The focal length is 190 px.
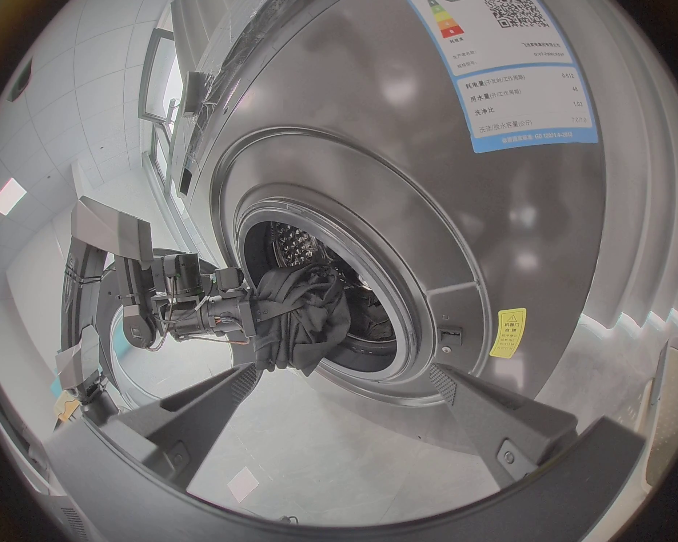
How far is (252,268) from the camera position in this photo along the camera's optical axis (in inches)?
13.04

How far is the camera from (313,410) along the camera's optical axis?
0.571 meters

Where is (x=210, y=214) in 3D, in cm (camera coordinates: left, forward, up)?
(22.9, 29.0, 10.0)

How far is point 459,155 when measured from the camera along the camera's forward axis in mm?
72

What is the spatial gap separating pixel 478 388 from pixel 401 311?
0.334 feet

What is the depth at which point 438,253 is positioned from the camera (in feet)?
0.367

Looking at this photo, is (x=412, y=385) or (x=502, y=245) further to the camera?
(x=412, y=385)

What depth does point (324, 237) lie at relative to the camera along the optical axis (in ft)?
0.539

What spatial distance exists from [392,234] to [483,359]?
0.133 metres

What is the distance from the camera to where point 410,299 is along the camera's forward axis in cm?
15.3

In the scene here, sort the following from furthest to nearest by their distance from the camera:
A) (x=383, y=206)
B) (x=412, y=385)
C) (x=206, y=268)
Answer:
(x=206, y=268)
(x=412, y=385)
(x=383, y=206)

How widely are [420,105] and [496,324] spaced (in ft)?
0.466

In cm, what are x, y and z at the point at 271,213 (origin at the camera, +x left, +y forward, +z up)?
(7.0, 18.8, 6.0)

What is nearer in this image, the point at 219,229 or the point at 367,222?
the point at 367,222

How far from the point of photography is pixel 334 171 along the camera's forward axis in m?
0.120

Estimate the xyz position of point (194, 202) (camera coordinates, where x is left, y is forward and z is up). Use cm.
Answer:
(28.9, 30.9, 13.6)

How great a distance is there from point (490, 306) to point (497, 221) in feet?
0.194

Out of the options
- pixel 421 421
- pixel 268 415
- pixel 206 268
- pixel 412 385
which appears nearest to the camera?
pixel 412 385

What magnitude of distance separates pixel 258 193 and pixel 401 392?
336 mm

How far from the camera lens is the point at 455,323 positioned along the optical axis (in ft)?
0.440

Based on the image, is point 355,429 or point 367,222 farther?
point 355,429

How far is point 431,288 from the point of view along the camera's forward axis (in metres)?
0.133

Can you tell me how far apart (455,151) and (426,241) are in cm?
5.7
